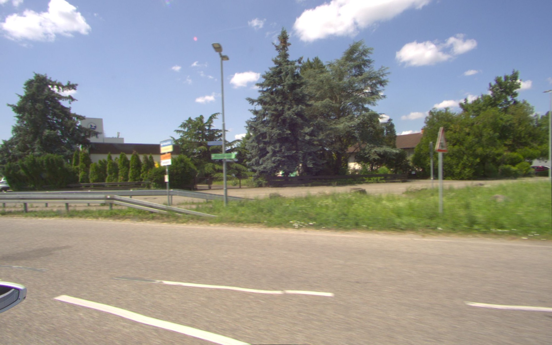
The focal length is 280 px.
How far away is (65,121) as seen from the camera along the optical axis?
25.2 meters

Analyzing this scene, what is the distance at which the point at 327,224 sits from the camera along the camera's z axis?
8229 millimetres

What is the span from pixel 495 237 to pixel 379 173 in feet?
79.0

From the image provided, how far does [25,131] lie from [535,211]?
32339 millimetres

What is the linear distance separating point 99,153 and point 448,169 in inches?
1555

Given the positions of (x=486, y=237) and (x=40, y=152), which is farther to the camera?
(x=40, y=152)

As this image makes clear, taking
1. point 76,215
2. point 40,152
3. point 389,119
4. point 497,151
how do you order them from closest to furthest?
point 76,215, point 40,152, point 389,119, point 497,151

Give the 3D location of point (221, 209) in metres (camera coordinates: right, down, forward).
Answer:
(-2.07, 1.15, 10.70)

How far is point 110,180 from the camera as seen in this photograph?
22.4 meters

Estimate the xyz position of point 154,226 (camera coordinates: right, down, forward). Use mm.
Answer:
(-3724, 1418, 8618)

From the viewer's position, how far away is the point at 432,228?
7595 millimetres

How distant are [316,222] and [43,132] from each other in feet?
85.3

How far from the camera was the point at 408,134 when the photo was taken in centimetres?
4844

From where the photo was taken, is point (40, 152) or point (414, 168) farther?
point (414, 168)

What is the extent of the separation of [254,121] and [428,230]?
22.8 m

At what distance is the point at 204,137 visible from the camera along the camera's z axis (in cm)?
4512

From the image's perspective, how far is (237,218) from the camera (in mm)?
9165

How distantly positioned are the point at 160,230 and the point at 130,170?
17.0 meters

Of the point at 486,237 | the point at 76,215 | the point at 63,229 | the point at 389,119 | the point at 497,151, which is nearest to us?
the point at 486,237

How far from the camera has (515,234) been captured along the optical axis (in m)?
7.00

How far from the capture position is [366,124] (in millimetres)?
37482

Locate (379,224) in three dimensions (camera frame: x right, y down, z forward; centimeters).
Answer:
(290, 127, 792)

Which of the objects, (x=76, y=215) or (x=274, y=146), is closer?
(x=76, y=215)
